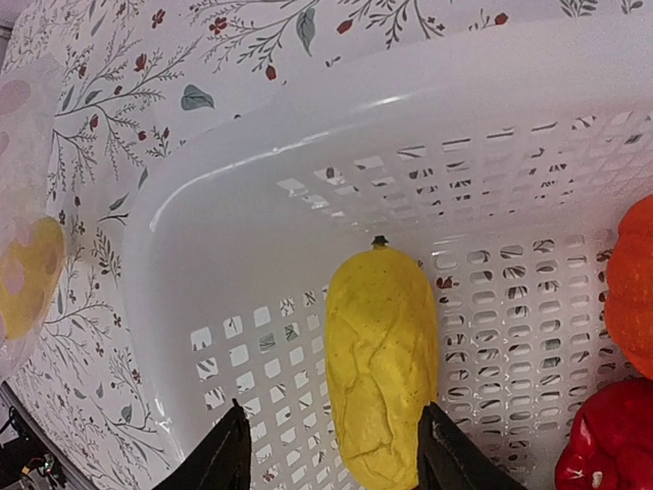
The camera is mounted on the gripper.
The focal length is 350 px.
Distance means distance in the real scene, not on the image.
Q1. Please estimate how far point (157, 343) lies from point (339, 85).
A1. 8.2 cm.

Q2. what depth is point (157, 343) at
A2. 8.8 cm.

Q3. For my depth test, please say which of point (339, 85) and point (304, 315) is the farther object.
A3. Point (304, 315).

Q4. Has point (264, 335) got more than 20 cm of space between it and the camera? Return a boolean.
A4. False

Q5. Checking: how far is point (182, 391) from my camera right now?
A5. 9.0 cm.

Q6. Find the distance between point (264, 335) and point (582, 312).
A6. 14.6 cm.

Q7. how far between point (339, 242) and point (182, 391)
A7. 7.8 cm.

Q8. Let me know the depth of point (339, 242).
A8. 13.3 cm.

